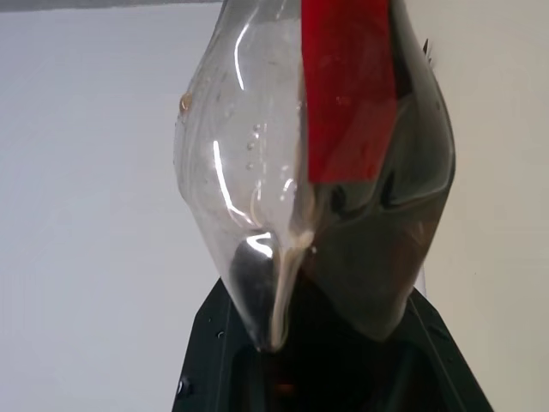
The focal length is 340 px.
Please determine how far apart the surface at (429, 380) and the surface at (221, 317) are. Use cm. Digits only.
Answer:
4.0
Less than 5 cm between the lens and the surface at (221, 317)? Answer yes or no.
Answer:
No.
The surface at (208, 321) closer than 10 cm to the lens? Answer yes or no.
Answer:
Yes.
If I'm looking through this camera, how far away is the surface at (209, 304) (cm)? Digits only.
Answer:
7.1
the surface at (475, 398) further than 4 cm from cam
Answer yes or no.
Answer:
Yes.
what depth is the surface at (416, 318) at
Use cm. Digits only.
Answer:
7.0
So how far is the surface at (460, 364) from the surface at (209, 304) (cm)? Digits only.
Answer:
5.0
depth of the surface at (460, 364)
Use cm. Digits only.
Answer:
6.2
